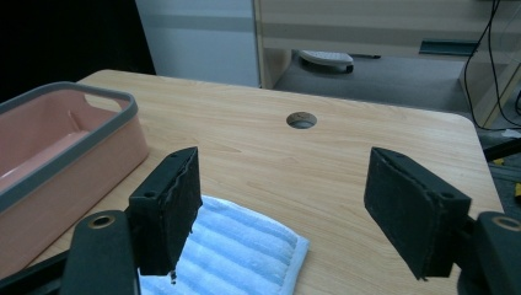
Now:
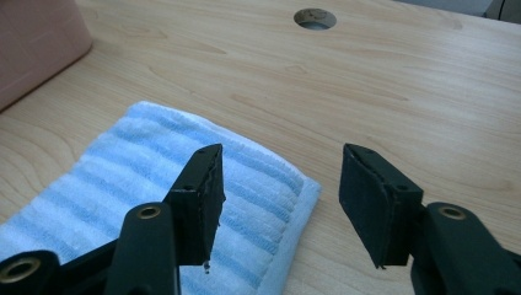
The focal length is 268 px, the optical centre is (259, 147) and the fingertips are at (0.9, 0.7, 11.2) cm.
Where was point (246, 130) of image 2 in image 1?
[258, 207]
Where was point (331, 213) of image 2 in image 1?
[318, 259]
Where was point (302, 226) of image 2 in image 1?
[299, 268]
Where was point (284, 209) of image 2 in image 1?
[285, 257]
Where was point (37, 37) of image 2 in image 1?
[121, 154]
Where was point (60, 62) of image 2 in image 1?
[130, 167]
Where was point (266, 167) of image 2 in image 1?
[273, 231]
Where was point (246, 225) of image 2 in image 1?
[263, 269]
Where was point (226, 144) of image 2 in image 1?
[247, 217]
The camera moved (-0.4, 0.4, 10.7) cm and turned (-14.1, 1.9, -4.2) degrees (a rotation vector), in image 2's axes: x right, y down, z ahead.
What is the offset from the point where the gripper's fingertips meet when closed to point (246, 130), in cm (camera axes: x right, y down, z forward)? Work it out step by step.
Same point in image 1: (258, 207)
Lens distortion: small, but there's too little parallax to triangulate reliably
Depth by eye: about 20.8 cm
Right of the camera = (x - centre x) * depth / focal length = (246 - 259) * 20.8 / 268 = -1.0 cm
Down from the camera = (y - centre y) * depth / focal length = (130 - 147) * 20.8 / 268 = -1.3 cm
Offset = (right, down, depth) - fingertips = (-1.0, -1.3, 20.8) - (0.9, 0.7, 11.2) = (-1.9, -2.0, 9.6) cm
Between the fingers? no
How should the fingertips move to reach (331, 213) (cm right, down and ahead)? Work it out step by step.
Same point in image 1: (318, 259)
Lens distortion: small
With the camera's turn undone = (318, 259) rotated by (14.1, -1.9, 4.2) degrees = (300, 190)
Disparity in x = 300 - 331 = -31 px
Pixels from centre = 300 - 259 = 41 px
Depth = (focal length * move right - pixels from centre * move ahead) / disparity = (268 * (-0.4) - 41 * 10.7) / (-31) = (-107.2 - 438.7) / (-31) = -545.9 / (-31) = 17.6 cm
Right of the camera = (x - centre x) * depth / focal length = (331 - 259) * 17.6 / 268 = 4.7 cm
Down from the camera = (y - centre y) * depth / focal length = (213 - 147) * 17.6 / 268 = 4.3 cm
Offset = (right, down, depth) - fingertips = (4.7, 4.3, 17.6) - (0.9, 0.7, 11.2) = (3.8, 3.6, 6.4) cm
Between the fingers? no
